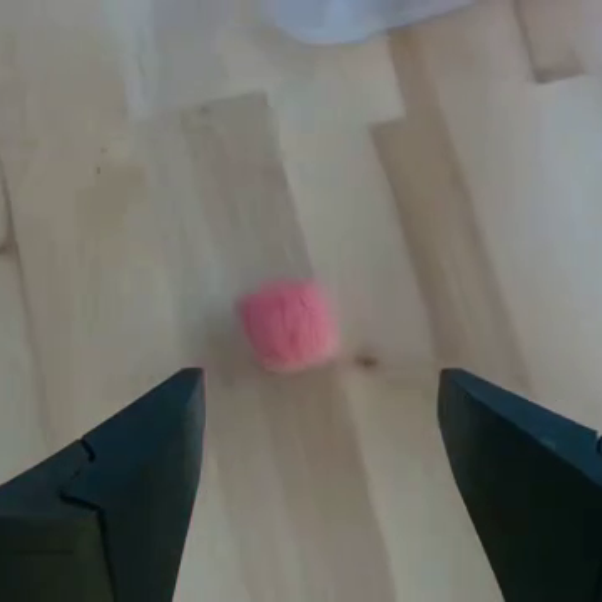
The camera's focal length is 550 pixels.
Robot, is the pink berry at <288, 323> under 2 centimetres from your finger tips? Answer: Nope
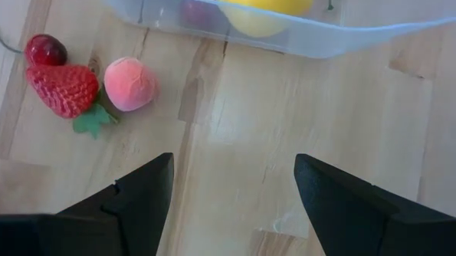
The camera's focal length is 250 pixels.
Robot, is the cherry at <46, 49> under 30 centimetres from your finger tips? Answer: Yep
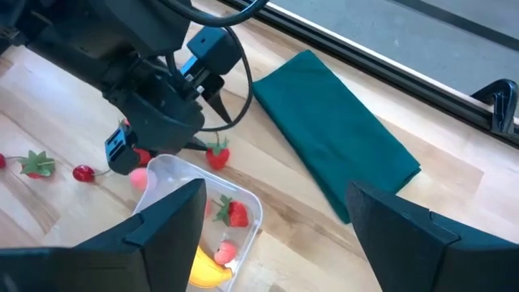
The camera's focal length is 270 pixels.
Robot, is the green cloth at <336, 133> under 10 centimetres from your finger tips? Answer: Nope
